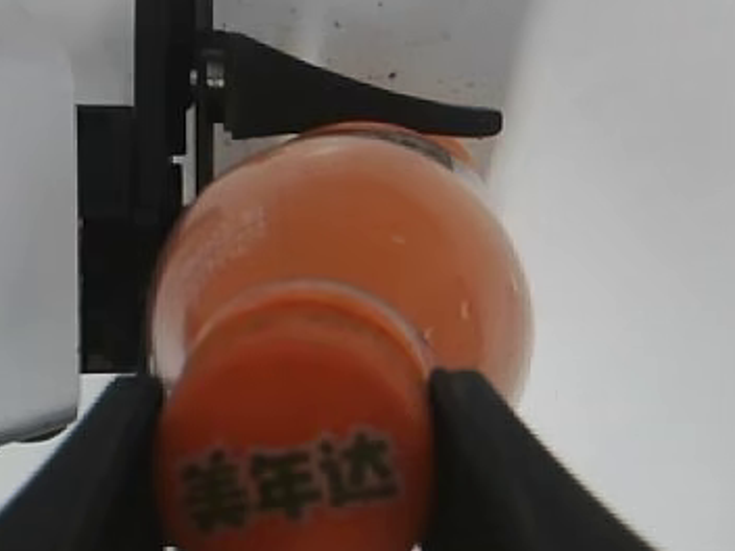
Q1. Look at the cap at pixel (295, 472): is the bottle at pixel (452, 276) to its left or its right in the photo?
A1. right

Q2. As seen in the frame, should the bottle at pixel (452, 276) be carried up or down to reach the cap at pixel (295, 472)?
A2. down

